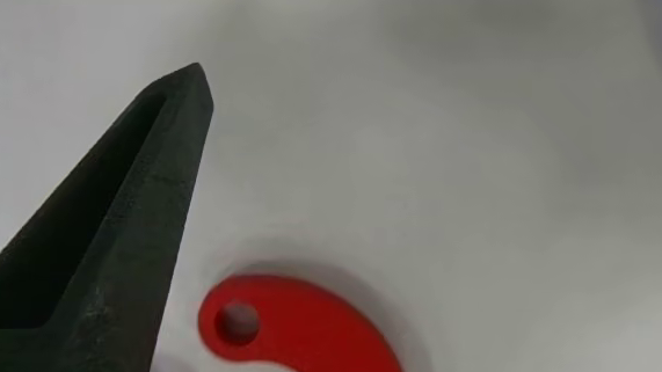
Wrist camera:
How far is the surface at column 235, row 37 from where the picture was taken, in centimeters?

roughly 16.9cm

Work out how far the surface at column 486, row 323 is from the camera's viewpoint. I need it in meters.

roughly 0.169m

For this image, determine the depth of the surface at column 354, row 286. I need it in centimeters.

roughly 17.3cm

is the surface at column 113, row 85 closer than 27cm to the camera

yes

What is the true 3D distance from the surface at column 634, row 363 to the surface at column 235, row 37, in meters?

roughly 0.115m

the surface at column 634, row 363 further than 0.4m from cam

no

